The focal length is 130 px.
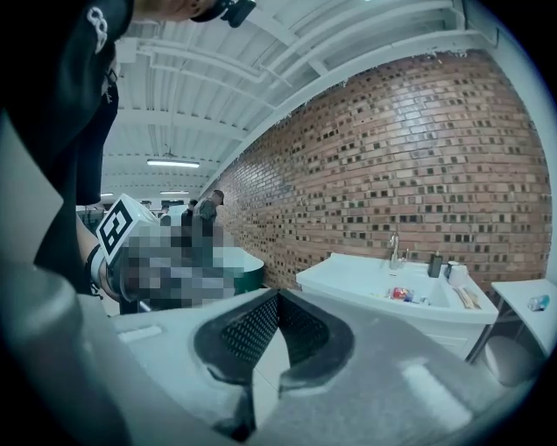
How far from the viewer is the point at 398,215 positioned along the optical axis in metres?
0.723

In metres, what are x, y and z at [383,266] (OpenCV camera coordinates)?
(0.735, 0.308, 0.760)

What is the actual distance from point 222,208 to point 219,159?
149.0 centimetres

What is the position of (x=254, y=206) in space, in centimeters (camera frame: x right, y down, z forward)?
(-38.5, -26.6, 208.1)

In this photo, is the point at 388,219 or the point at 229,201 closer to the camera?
the point at 388,219

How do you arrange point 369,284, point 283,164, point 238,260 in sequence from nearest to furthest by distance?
1. point 369,284
2. point 283,164
3. point 238,260

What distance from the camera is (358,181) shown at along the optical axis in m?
0.920

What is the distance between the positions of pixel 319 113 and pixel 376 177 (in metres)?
0.890

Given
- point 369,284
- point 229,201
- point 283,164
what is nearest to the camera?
point 369,284

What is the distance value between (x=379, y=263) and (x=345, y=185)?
66.3 centimetres

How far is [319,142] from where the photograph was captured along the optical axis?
114.6 centimetres

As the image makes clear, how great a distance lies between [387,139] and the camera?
70.9 cm

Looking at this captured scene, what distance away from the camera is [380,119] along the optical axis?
709 millimetres

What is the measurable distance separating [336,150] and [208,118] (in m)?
2.187

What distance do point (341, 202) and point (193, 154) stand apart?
367.9 centimetres

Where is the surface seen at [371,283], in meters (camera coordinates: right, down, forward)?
(0.608, 0.395, 0.712)

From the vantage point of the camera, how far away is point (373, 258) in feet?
2.812

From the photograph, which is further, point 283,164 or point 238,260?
point 238,260

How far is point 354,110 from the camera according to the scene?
845 millimetres

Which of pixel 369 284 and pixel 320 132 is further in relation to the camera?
pixel 320 132

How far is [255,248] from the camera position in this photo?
212.9 cm

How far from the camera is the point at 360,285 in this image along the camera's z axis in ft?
2.437

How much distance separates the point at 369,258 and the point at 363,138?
95.1 cm
